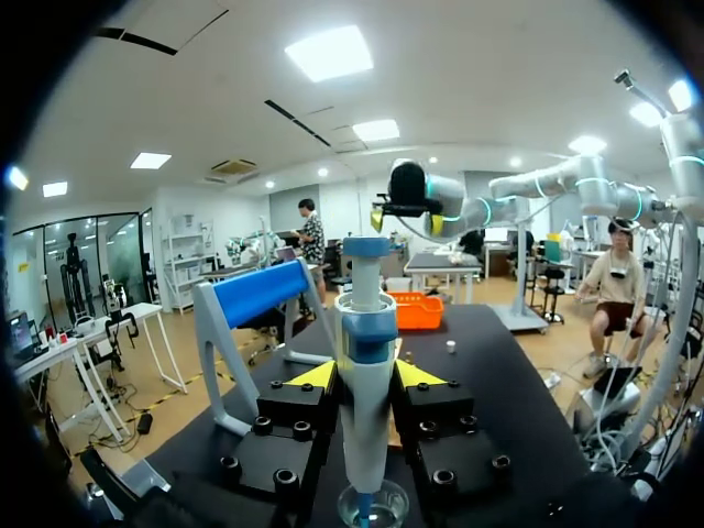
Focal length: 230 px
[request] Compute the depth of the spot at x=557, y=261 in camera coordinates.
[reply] 199.1 cm
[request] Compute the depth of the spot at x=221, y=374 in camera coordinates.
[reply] 167.7 cm
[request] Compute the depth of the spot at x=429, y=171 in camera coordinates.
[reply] 501.0 cm
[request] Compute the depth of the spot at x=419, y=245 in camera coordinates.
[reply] 527.7 cm
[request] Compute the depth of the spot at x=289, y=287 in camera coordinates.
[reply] 44.8 cm
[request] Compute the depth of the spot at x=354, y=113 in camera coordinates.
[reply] 244.7 cm
